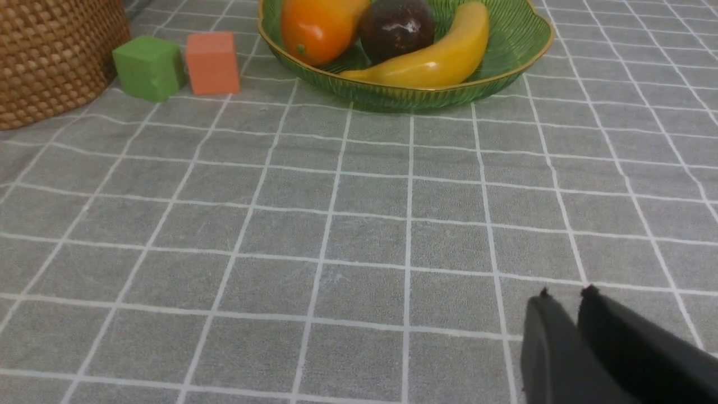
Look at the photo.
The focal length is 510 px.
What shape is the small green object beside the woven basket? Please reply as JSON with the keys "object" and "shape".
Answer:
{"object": "green block", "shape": "cube"}
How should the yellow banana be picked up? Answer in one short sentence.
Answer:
Grip it gently around the middle and lift it straight up, without knocking the other fruit.
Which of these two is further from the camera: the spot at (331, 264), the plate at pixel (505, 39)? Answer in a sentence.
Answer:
The farther one is the plate at pixel (505, 39).
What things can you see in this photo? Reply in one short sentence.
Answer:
There is a green dish of fruit, a green block, an orange block, part of a woven basket, a grey cloth with white grid lines and a dark gripper.
